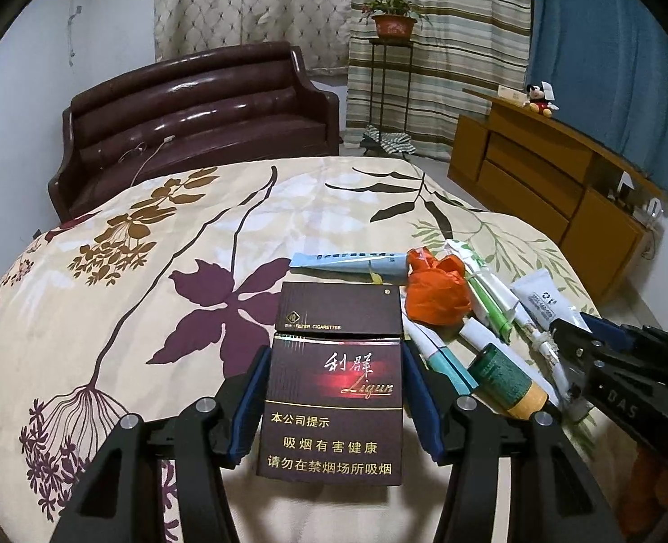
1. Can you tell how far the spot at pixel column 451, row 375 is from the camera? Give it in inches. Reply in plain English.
Measured from the camera, the spot at pixel column 451, row 375 is 5.2 in away.
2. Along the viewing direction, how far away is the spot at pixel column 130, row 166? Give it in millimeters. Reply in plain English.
The spot at pixel column 130, row 166 sits 1194 mm from the camera.
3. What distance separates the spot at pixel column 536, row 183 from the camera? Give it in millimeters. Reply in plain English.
The camera sees the spot at pixel column 536, row 183 at a depth of 1064 mm.
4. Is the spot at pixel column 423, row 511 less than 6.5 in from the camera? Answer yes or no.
yes
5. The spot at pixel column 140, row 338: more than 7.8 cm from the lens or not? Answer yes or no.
yes
